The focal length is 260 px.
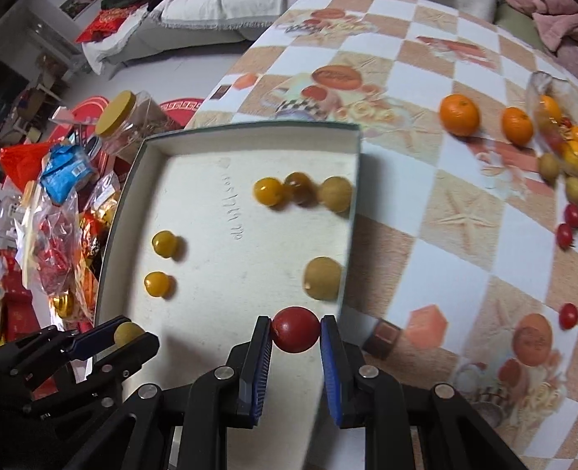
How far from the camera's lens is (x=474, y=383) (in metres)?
0.125

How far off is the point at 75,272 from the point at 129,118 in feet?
1.029

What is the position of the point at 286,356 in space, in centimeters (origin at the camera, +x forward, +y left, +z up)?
(16.4, 0.2, -8.5)

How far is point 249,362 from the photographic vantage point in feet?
0.270

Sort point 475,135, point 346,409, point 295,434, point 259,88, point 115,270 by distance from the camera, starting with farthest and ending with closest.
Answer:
point 259,88 > point 115,270 > point 475,135 > point 295,434 > point 346,409

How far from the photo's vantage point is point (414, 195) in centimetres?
17.6

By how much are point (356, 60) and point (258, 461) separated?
1.308ft

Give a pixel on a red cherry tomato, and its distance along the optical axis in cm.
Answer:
(295, 330), 10.9 cm

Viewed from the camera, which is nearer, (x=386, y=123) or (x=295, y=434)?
(x=295, y=434)

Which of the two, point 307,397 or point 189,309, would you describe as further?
point 189,309

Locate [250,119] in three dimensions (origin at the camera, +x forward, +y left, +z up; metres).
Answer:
(0.236, 0.039, 0.116)

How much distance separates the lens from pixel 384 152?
7.53 inches

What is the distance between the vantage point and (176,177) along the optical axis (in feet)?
0.770

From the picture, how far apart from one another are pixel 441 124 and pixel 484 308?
0.160 meters

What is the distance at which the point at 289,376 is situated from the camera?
0.160 meters

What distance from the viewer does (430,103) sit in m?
0.193

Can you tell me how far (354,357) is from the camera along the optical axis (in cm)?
8.7

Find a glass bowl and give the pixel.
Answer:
[549, 89]

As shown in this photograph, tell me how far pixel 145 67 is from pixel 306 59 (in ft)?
6.823
